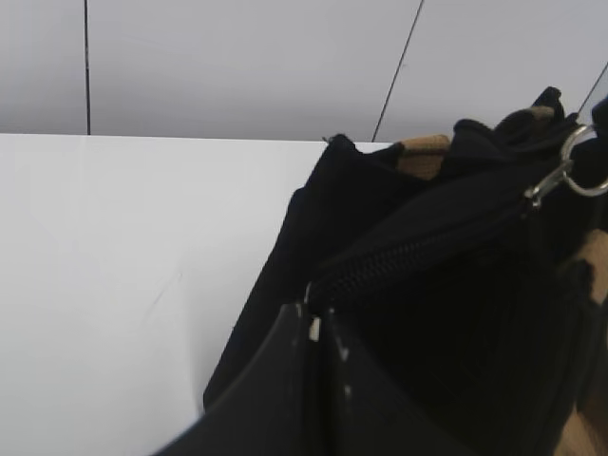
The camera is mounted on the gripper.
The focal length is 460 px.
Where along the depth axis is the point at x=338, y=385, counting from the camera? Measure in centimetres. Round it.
8 centimetres
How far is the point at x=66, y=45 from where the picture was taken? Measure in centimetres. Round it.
50 centimetres
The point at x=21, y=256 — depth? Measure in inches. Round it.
13 inches
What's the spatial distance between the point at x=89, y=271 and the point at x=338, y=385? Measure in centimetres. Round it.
31 centimetres
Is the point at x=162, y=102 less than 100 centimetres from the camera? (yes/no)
Yes
